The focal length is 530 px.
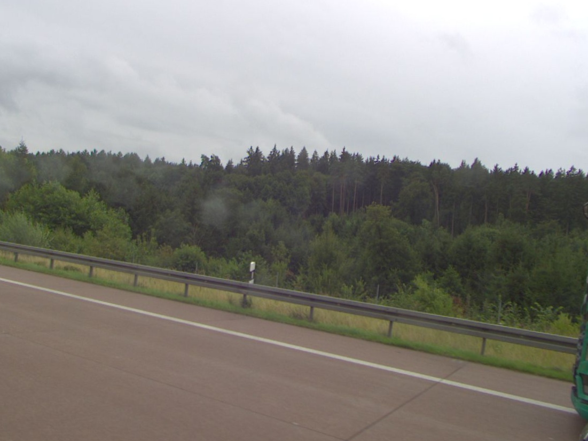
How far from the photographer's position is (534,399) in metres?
7.80

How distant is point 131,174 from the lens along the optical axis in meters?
68.1

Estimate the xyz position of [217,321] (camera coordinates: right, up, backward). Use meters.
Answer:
(-1.67, -2.09, -11.16)

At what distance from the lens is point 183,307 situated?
1273cm

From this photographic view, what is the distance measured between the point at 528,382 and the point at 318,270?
21271mm

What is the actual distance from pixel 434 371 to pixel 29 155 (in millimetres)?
74283

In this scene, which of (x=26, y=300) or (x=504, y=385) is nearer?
(x=504, y=385)

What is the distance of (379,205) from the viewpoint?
7391 centimetres

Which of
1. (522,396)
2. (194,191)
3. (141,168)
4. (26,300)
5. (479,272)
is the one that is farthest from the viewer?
(479,272)

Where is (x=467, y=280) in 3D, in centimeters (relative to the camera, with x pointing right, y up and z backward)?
(2537, -854, -7952)

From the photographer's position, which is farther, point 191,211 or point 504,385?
point 191,211

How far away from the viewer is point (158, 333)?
865 centimetres

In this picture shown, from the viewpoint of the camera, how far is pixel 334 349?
9665mm

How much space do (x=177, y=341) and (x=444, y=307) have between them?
19160 millimetres

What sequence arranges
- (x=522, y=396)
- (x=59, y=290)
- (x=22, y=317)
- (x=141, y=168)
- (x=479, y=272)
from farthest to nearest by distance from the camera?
(x=479, y=272) > (x=141, y=168) > (x=59, y=290) > (x=22, y=317) > (x=522, y=396)

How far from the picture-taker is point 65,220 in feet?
149

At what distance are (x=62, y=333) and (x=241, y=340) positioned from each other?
307 centimetres

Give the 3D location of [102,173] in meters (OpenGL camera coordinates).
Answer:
(-26.59, 6.28, -71.90)

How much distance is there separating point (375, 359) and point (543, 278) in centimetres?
5750

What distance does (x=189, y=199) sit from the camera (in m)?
64.6

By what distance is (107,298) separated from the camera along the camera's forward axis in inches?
493

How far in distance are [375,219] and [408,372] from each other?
66.5 m
